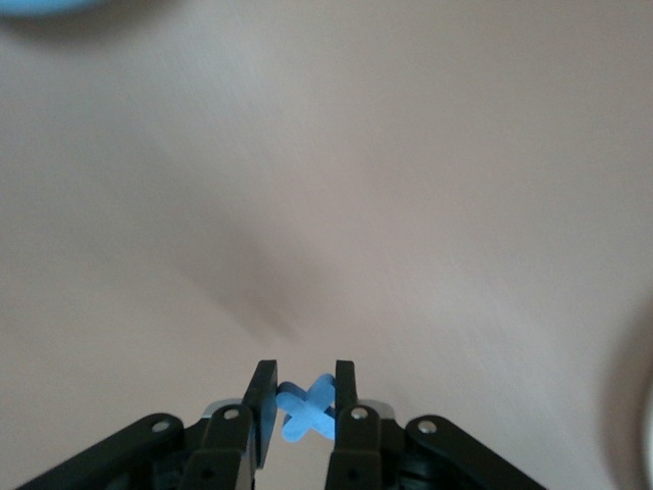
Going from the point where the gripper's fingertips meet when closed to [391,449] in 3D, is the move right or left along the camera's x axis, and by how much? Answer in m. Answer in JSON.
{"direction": "right", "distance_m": 0.027}

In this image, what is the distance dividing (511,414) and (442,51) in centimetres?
21.3

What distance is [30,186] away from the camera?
22.5 centimetres

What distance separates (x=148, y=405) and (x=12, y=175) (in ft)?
0.506

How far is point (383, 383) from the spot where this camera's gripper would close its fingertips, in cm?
8.0

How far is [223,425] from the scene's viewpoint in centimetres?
11.3

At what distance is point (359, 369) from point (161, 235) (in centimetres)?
13.8

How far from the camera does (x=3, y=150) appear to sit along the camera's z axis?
0.733 feet

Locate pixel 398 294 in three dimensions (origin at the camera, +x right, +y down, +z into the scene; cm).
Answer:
(3.9, 2.6, 22.7)

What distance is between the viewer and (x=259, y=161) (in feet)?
0.731

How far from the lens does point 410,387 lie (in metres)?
0.231

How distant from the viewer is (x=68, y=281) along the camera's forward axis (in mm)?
228

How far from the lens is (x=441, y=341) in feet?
0.750

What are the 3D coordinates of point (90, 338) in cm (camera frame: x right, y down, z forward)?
(-14.1, 5.2, 23.0)

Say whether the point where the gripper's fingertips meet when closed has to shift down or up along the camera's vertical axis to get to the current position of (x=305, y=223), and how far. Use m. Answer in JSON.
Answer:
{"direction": "up", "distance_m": 0.077}

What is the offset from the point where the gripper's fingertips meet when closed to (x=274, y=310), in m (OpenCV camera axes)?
(-0.021, -0.027, 0.064)

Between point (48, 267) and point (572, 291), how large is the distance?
30.4 centimetres

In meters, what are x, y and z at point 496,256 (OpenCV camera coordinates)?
(0.095, 0.004, 0.225)

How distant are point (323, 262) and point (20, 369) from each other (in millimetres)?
190

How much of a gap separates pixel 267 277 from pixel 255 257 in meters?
0.013

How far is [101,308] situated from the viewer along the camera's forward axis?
0.751 feet

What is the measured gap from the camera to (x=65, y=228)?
22.6 centimetres
